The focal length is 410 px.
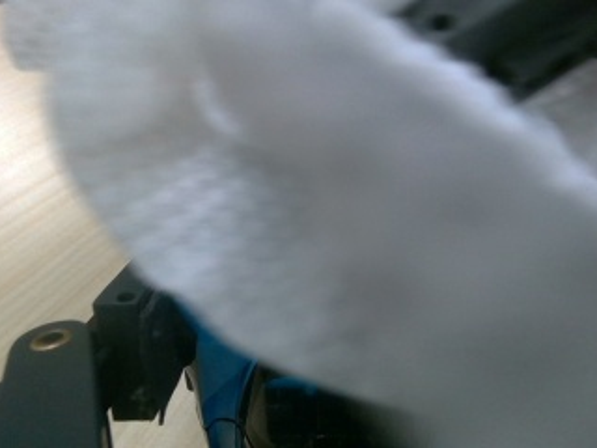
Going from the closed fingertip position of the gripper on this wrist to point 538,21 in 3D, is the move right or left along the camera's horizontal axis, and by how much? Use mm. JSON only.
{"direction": "right", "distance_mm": 23}

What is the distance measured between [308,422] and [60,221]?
216 mm

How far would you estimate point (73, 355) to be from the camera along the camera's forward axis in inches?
2.85

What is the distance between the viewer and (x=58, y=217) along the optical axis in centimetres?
24.1

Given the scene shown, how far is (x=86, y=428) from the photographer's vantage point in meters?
0.06

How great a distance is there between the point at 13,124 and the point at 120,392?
284 mm

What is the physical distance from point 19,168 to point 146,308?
24.0cm

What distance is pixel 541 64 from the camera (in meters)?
0.05

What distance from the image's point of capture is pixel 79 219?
0.793 feet

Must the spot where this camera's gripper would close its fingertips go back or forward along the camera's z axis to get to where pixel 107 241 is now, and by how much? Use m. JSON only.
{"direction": "forward", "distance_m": 0.121}

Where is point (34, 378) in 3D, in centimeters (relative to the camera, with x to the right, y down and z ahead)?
(-4.4, 2.6, 6.6)

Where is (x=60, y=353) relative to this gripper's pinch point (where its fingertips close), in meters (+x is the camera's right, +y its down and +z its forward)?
(-0.052, 0.016, -0.041)

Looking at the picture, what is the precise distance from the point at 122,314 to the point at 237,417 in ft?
0.11

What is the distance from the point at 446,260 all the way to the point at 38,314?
21.6cm

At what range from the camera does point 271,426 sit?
84 millimetres

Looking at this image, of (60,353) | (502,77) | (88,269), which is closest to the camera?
(502,77)

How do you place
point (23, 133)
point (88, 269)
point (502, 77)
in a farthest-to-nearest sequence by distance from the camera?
point (23, 133), point (88, 269), point (502, 77)

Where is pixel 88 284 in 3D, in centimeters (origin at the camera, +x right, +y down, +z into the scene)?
(-11.3, 3.3, 21.6)

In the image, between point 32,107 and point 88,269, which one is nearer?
point 88,269

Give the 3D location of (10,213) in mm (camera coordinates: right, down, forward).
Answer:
(-172, -6, 238)

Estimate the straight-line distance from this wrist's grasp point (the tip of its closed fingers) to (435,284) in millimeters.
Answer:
61

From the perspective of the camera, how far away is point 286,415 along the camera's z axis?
0.08 meters

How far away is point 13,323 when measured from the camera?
197mm

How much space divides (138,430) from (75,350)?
4.95 inches

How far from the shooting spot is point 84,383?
0.215ft

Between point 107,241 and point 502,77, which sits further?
point 107,241

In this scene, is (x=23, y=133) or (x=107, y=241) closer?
(x=107, y=241)
